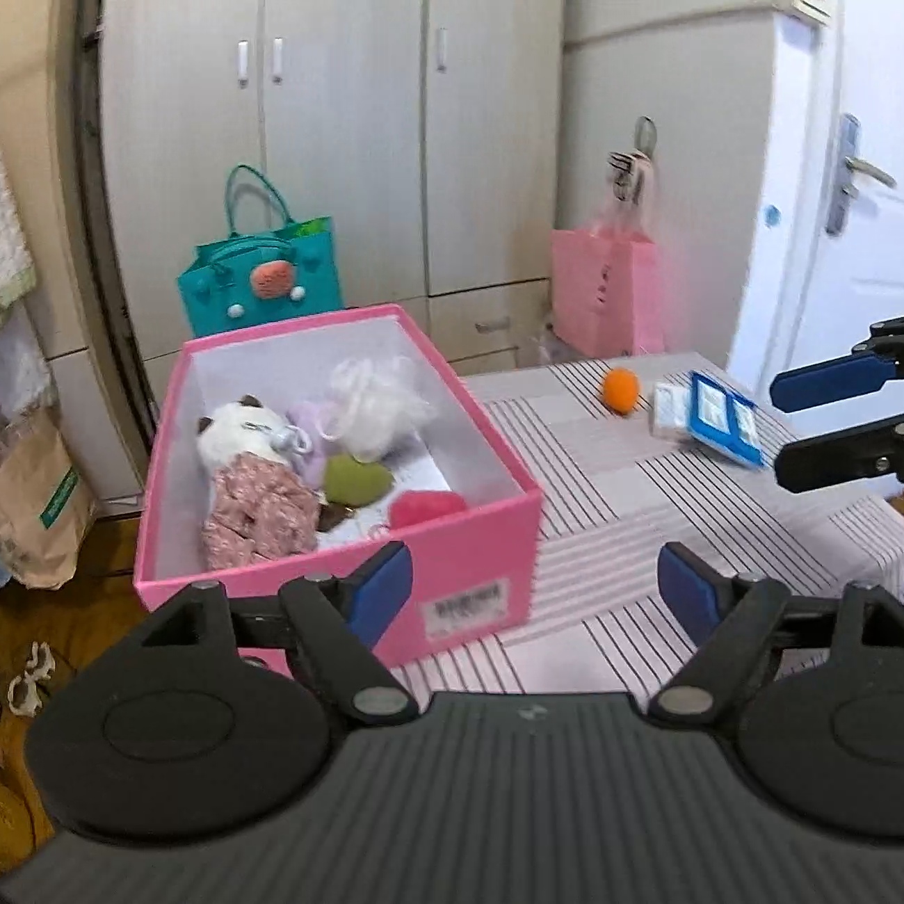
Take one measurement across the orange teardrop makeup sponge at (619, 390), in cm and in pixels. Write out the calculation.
Real size ~ 4.7 cm
Edge pixels: (617, 413), (623, 368)
Size in pixels = sqrt((623 - 617)**2 + (413 - 368)**2) = 45 px
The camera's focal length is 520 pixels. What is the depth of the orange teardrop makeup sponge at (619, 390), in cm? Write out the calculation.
Depth = focal length * real size / size in pixels = 520 * 4.7 / 45 = 54.3 cm
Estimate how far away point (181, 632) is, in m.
0.074
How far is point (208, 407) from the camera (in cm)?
41.6
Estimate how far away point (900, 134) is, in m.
0.683
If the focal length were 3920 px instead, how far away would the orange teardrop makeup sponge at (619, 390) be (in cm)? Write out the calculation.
Depth = focal length * real size / size in pixels = 3920 * 4.7 / 45 = 409.4 cm
